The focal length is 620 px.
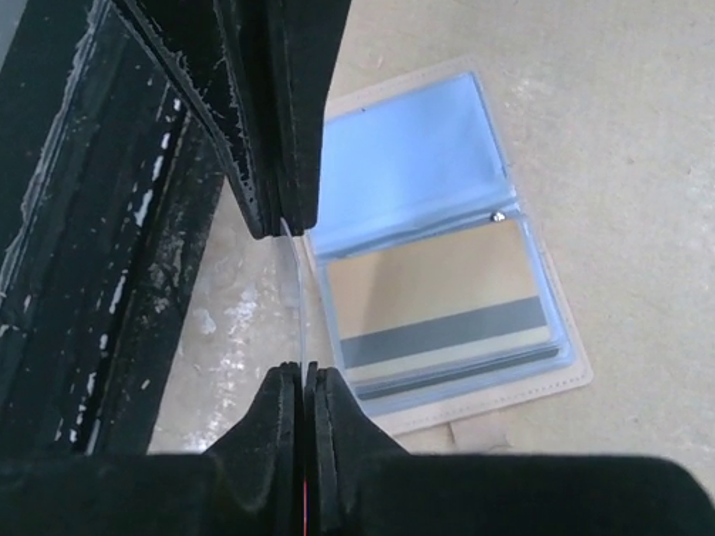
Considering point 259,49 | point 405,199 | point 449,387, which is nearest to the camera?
point 259,49

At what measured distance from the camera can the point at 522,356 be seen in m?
0.259

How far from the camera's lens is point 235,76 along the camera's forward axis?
0.384 feet

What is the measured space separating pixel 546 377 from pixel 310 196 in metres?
0.163

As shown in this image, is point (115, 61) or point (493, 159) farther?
point (115, 61)

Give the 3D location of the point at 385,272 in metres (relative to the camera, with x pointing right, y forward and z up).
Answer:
(0.012, 0.275, -0.002)

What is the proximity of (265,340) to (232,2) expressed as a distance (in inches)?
8.01

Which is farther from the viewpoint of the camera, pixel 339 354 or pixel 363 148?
pixel 363 148

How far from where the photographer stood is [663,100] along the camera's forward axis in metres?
0.285

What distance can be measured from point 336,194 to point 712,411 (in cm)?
18.2

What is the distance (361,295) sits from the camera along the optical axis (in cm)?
27.3

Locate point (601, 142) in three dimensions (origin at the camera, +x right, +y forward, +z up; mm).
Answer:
(110, 285, 57)

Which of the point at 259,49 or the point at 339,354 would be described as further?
the point at 339,354

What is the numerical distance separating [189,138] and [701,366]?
258 millimetres

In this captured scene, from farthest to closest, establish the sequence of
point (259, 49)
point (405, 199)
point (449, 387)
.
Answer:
point (405, 199)
point (449, 387)
point (259, 49)

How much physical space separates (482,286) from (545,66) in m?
0.113

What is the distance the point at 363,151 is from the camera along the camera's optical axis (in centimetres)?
29.3

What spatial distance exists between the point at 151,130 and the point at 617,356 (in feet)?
0.810

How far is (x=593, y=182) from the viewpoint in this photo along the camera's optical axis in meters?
0.282

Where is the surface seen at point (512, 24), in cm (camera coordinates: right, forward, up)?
(7.5, 30.0, 11.8)

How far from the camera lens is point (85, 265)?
30.4 centimetres

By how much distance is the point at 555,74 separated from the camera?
293 mm

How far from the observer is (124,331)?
0.300m
